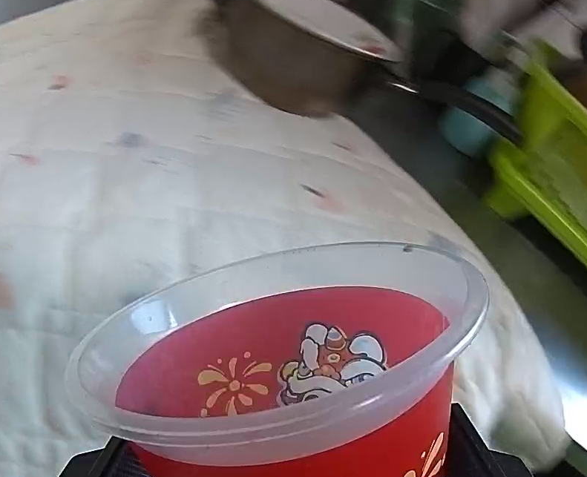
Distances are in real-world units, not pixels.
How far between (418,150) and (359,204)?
175mm

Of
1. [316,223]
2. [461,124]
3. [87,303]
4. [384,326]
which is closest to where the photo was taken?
[384,326]

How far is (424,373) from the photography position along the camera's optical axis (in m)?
0.07

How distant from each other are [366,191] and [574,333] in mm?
297

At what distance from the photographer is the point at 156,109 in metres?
0.39

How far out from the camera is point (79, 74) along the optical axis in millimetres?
383

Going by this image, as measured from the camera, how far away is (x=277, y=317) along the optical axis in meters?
0.13

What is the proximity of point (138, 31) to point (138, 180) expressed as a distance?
220mm

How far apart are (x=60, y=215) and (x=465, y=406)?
12.65 inches

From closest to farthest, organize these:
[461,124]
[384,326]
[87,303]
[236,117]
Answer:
[384,326]
[87,303]
[236,117]
[461,124]

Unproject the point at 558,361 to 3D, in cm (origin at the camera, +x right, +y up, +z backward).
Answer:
(27.5, -12.1, -40.5)

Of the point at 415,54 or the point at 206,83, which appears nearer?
the point at 206,83

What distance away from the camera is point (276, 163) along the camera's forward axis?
0.40m

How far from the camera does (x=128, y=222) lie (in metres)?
0.30

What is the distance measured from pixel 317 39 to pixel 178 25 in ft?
0.63

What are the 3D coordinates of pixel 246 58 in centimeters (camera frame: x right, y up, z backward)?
(-4.8, 18.4, -43.9)

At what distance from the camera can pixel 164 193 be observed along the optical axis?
1.087 ft

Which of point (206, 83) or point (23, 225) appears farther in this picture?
point (206, 83)

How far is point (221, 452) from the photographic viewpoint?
0.231 ft

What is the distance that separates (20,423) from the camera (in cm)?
19.5

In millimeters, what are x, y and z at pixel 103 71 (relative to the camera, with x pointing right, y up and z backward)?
(-183, 167, -399)

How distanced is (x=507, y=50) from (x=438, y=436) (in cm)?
57.6
